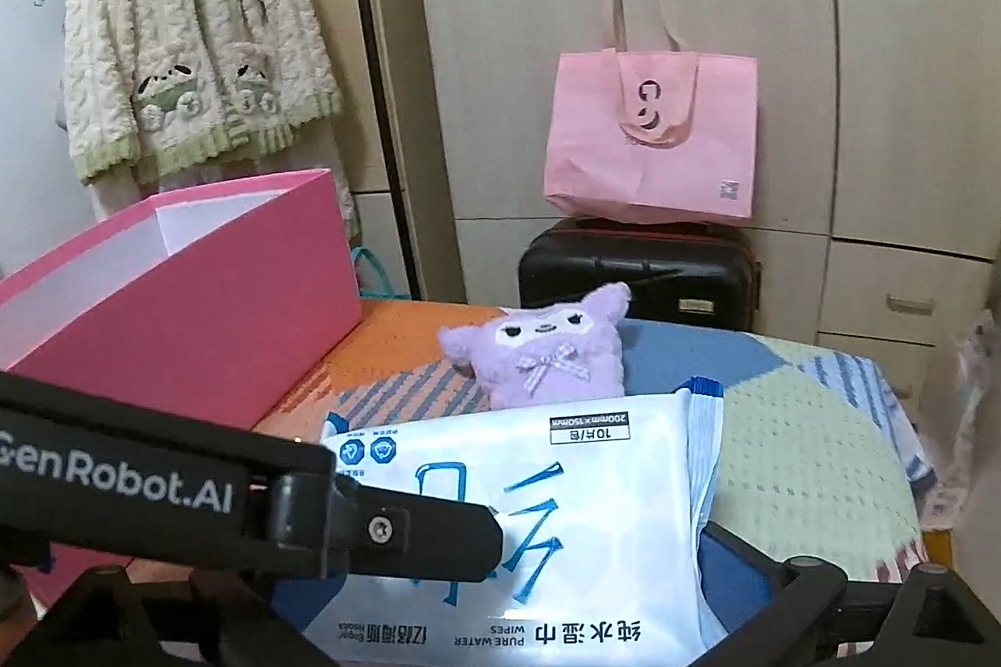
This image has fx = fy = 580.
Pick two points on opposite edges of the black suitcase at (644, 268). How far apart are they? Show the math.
True span ≈ 35.3 cm
Opposite edges: (523, 255), (759, 281)
Span in pixels = sqrt((759 - 523)^2 + (281 - 255)^2) = 237 px
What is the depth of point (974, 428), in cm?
79.1
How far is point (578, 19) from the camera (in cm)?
80.1
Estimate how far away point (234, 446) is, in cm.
7.0
